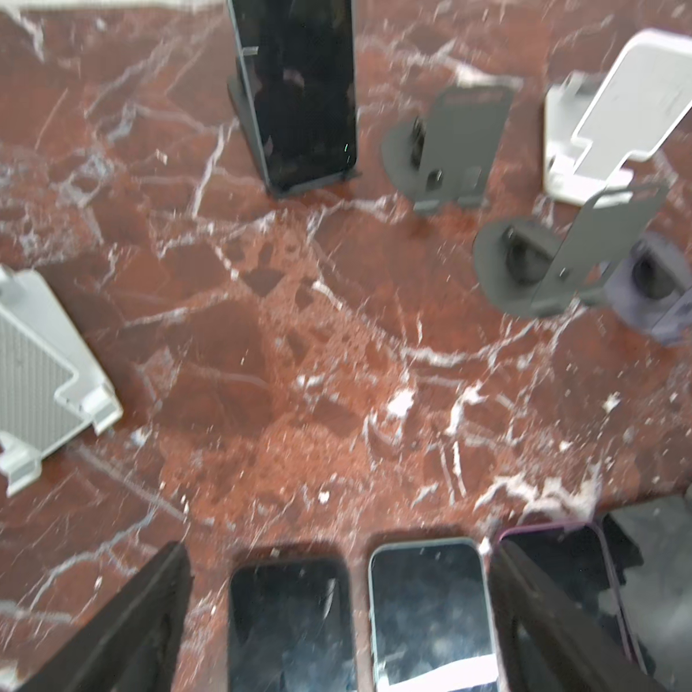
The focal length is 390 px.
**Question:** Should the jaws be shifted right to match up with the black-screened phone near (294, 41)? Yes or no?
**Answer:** no

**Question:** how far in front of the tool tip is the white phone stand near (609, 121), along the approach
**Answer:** ~10.3 inches

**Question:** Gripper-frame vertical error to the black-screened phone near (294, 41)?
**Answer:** up: 5.3 inches

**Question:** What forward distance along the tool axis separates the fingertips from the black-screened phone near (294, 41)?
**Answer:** ~8.4 inches

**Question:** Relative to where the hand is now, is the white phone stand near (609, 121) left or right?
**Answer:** right

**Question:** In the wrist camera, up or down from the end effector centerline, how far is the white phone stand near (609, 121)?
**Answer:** up: 3.8 inches

